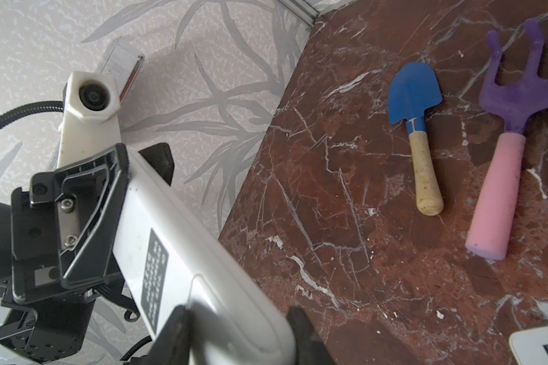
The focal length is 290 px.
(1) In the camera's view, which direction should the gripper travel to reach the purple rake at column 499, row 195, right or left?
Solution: right
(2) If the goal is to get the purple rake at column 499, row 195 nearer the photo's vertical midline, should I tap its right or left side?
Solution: right
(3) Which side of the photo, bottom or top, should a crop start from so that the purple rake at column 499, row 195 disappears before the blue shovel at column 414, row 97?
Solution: bottom
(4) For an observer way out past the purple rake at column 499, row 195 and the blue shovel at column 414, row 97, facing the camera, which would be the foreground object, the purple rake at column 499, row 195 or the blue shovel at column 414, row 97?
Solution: the blue shovel
